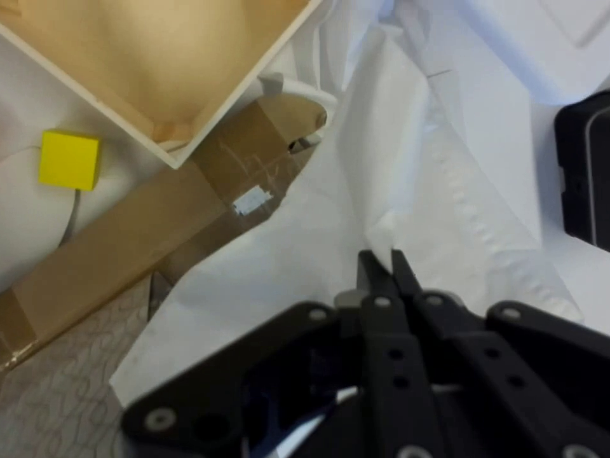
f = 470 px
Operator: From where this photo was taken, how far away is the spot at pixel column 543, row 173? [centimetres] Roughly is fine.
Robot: The image puts the spot at pixel column 543, row 173 at a depth of 41 centimeters.
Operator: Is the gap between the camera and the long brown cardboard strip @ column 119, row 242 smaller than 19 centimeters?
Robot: No.
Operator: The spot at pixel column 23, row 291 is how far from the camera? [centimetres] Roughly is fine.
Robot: The range from the camera to the spot at pixel column 23, row 291 is 28 centimeters.
